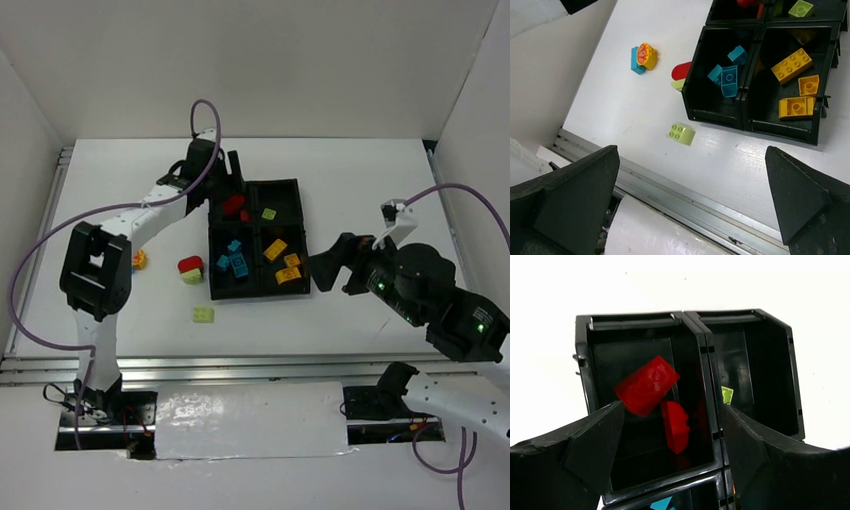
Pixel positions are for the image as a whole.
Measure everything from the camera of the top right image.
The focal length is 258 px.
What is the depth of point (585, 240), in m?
0.108
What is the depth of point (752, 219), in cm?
42.6
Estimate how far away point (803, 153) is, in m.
0.414
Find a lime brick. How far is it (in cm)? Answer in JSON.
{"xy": [801, 8], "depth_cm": 46.4}
